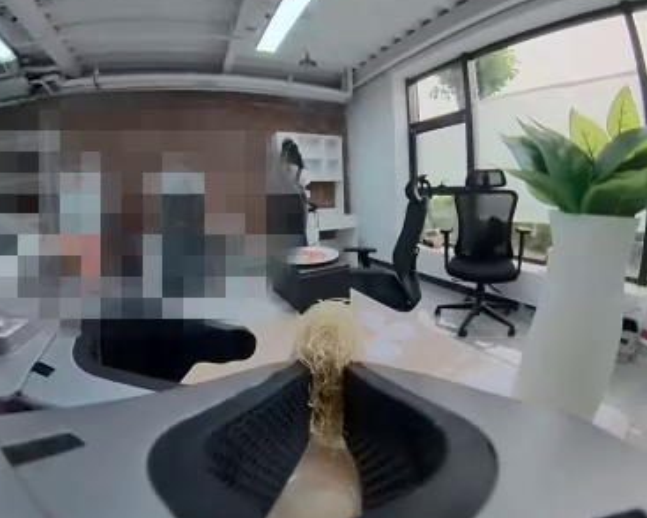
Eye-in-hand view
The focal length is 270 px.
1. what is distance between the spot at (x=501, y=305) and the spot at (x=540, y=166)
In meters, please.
2.390 m
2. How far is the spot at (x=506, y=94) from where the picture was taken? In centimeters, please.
195.7 cm
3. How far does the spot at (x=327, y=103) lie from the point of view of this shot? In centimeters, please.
355.0 cm
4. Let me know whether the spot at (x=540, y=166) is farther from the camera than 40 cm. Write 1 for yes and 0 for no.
0
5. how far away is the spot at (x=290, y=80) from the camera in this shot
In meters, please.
2.993 m
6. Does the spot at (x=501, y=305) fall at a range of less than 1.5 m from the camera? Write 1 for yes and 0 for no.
0
